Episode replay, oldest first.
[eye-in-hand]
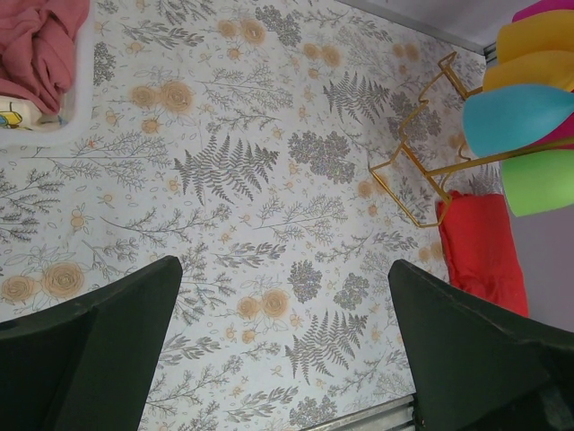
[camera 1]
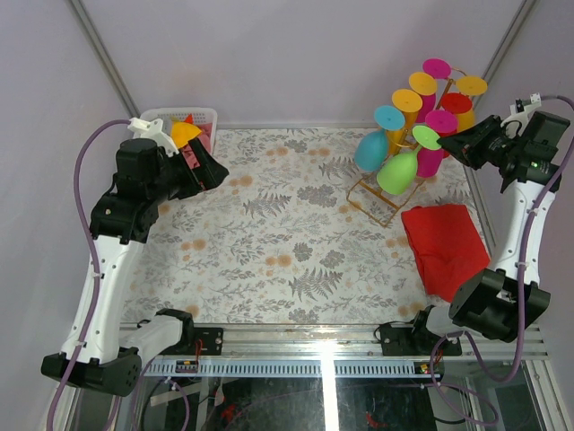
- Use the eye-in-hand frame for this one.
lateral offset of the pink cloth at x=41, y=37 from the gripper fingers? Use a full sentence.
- In the left-right direction, the pink cloth at x=41, y=37 is displaced from the claw by 0.212 meters to the left.
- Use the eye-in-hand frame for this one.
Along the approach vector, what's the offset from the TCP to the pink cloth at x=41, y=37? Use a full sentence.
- Measured along the approach axis, the fingertips are short of the pink cloth at x=41, y=37 by 0.234 meters.
